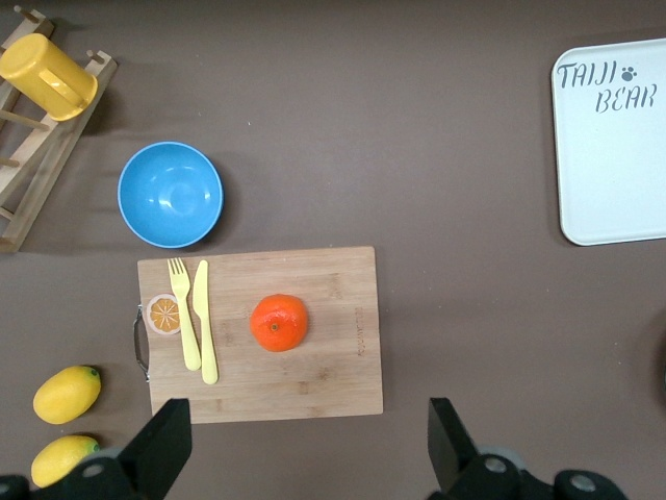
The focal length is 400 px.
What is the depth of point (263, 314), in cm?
50.7
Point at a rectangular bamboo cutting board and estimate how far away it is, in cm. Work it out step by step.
Pixel: (329, 377)
Edges: (147, 342), (378, 329)
Size in the image = √((378 - 147)² + (342 - 329)²) = 231 px
Real size ≈ 32.5 cm
Depth = focal length × real size / size in the image = 400 × 32.5 / 231 = 56.3 cm
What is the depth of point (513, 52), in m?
0.549
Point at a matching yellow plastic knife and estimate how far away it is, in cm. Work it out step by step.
Pixel: (200, 294)
Edges: (198, 267), (209, 383)
Size in the image = √((209 - 198)² + (383 - 267)²) = 117 px
Real size ≈ 16.4 cm
Depth = focal length × real size / size in the image = 400 × 16.4 / 117 = 56.1 cm
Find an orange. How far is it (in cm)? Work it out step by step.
Pixel: (278, 320)
Edges: (250, 322), (307, 322)
Size in the image = 307 - 250 = 57 px
Real size ≈ 7.2 cm
Depth = focal length × real size / size in the image = 400 × 7.2 / 57 = 50.5 cm
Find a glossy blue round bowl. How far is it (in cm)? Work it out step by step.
Pixel: (170, 186)
Edges: (118, 194), (223, 194)
Size in the image = 223 - 118 = 105 px
Real size ≈ 13.1 cm
Depth = focal length × real size / size in the image = 400 × 13.1 / 105 = 49.9 cm
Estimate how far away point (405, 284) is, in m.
0.570
